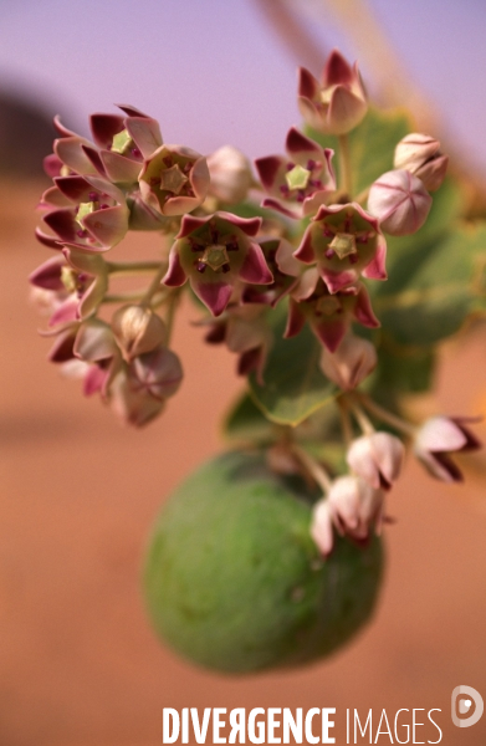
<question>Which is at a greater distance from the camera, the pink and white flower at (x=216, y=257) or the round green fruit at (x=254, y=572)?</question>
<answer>Farther: the round green fruit</answer>
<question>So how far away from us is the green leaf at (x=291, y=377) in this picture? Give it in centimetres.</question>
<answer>The camera is 27 cm from the green leaf at (x=291, y=377).</answer>
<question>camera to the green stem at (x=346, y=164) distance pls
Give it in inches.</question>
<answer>It's 10 in away.</answer>
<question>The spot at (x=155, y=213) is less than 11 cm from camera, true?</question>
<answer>no</answer>
